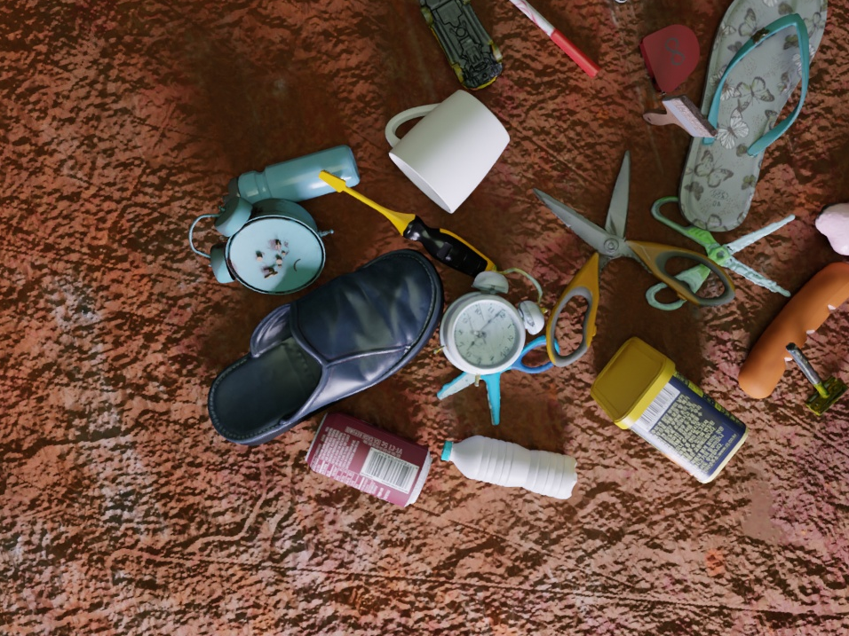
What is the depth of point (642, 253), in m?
0.80
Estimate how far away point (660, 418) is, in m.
0.74
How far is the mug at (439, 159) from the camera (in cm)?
77.0
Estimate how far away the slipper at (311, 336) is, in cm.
76.8
